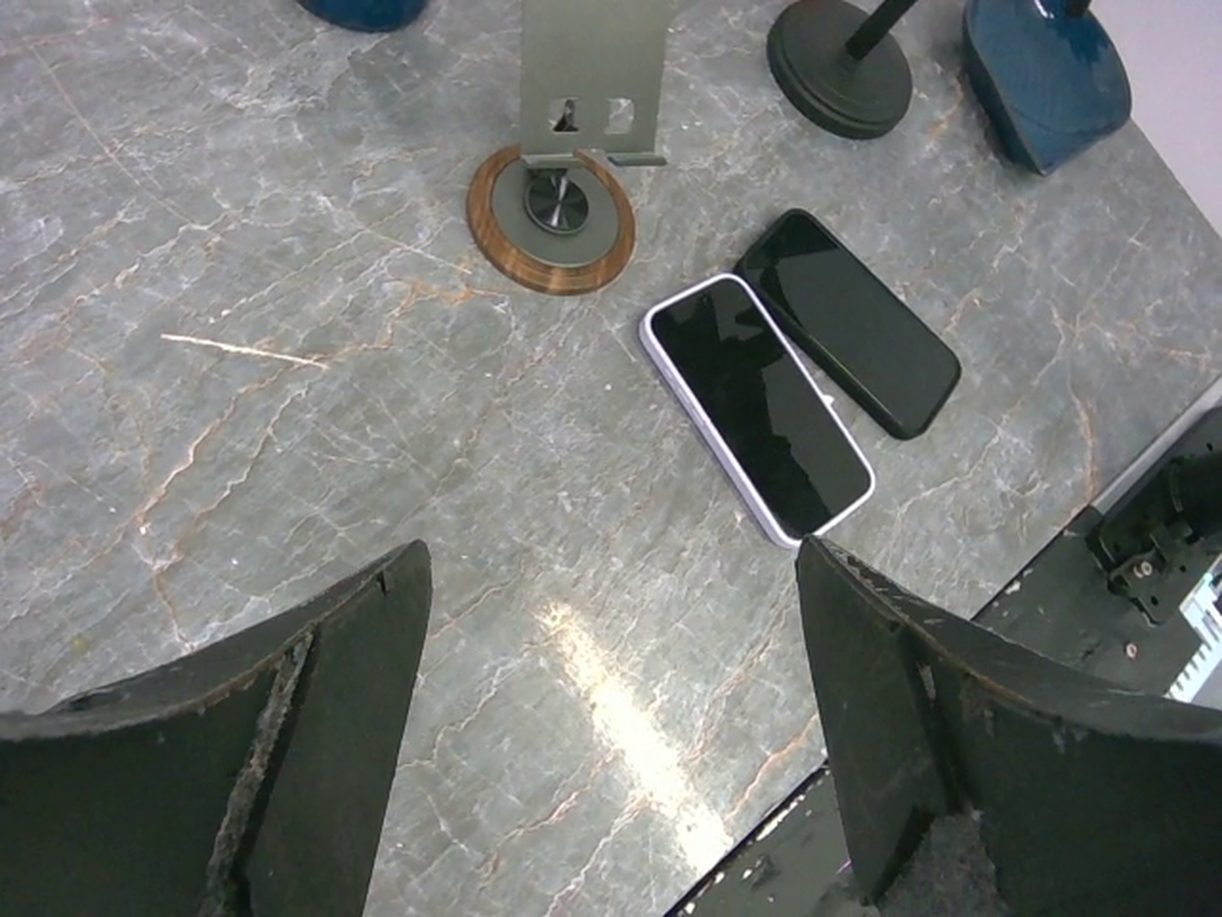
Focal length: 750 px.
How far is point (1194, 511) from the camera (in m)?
0.480
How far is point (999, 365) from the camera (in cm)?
49.7
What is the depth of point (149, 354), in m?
0.323
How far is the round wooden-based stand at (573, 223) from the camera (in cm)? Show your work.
True size: about 9.3 cm
Opposite edges: (466, 211), (634, 231)
Apparent size = sqrt((634 - 466)^2 + (231 - 211)^2) = 169 px
Distance = focal length * true size / apparent size = 750 * 9.3 / 169 = 41.3 cm
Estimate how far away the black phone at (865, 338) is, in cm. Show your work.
True size: about 15.0 cm
Opposite edges: (761, 237), (939, 410)
Apparent size = sqrt((939 - 761)^2 + (410 - 237)^2) = 248 px
Distance = focal length * true size / apparent size = 750 * 15.0 / 248 = 45.4 cm
